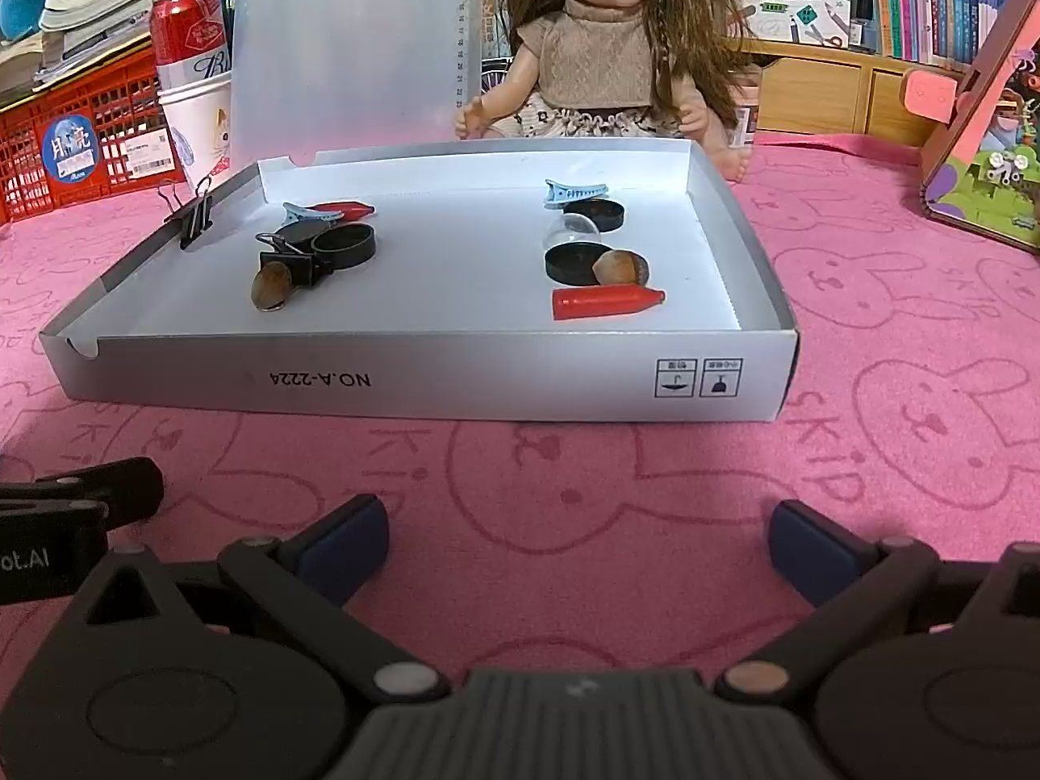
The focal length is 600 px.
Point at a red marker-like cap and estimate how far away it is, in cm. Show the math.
Position in the image: (601, 300)
Opposite edges: (553, 305), (664, 294)
Size in pixels = sqrt((664 - 553)^2 + (305 - 294)^2) = 112 px
Physical size ≈ 4.6 cm
Distance = focal length * physical size / size in pixels = 600 * 4.6 / 112 = 24.6 cm
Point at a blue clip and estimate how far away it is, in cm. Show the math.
Position in the image: (561, 195)
Opposite edges: (548, 193), (606, 193)
Size in pixels = 606 - 548 = 58 px
Physical size ≈ 3.4 cm
Distance = focal length * physical size / size in pixels = 600 * 3.4 / 58 = 35.2 cm
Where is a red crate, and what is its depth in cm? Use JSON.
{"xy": [117, 97], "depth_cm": 42.6}
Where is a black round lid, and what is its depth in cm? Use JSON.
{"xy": [606, 213], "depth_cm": 32.1}
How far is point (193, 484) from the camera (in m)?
0.166
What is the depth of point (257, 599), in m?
0.067
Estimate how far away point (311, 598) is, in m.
0.069
